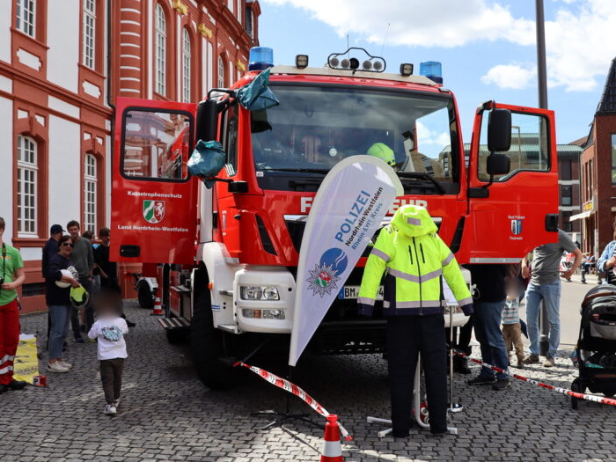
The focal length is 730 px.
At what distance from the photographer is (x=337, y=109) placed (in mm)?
6857

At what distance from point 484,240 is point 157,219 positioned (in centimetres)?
356

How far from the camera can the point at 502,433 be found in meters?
5.86

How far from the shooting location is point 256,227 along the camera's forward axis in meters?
6.30

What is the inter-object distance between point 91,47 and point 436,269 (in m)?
15.6

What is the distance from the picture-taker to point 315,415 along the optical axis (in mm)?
6457

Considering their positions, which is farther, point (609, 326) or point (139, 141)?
point (139, 141)

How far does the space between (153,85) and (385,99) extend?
16150 mm

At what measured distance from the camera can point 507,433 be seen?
5861mm

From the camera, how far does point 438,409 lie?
5.80 m

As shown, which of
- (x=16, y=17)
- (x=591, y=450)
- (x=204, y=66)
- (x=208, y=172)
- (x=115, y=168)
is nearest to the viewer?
(x=591, y=450)

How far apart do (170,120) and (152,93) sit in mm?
14209

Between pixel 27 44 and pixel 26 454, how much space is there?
12.3 m

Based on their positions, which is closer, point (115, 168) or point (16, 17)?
point (115, 168)

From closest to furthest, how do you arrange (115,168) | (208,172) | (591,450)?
(591,450), (208,172), (115,168)

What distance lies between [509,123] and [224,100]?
267cm

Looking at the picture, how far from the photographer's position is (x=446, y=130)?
23.3 feet

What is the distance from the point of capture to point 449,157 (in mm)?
7005

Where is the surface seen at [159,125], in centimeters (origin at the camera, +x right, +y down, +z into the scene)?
(-164, -116, 808)

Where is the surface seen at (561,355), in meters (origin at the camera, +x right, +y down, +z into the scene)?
(3.42, 1.69, 9.94)

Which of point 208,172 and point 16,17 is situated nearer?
point 208,172

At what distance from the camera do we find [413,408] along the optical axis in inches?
243

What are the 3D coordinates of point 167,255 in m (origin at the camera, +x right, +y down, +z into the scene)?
(-1.59, 0.28, 8.26)
